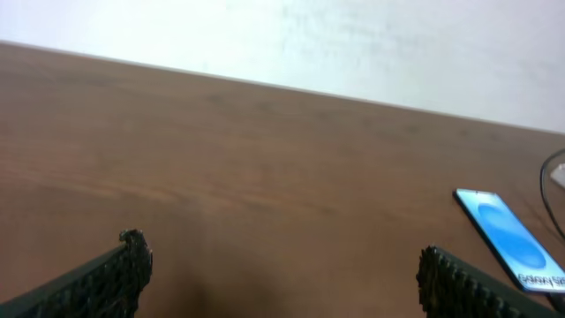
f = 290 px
Could you tell me how far apart the spot at pixel (311, 14) and the spot at pixel (509, 206) really are? Answer: 46.0 centimetres
I'm trying to figure out if the spot at pixel (470, 189) or the spot at pixel (533, 107) is closer to the camera. Which? Answer: the spot at pixel (470, 189)
Between the spot at pixel (533, 107) and the spot at pixel (470, 189), how far is it? Answer: 43.7 centimetres
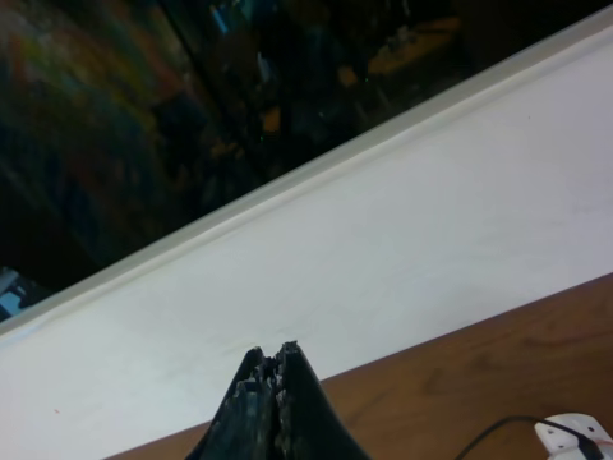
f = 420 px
Could you tell me how far apart the spot at pixel (116, 376) and the spot at pixel (231, 61) really are? Answer: 60.8 centimetres
I'm trying to figure out if the spot at pixel (496, 288) or the spot at pixel (61, 440) is closer to the camera. Which? Answer: the spot at pixel (496, 288)
Between the spot at pixel (75, 156) and the spot at pixel (61, 440), how far is it? Answer: 61.8 centimetres
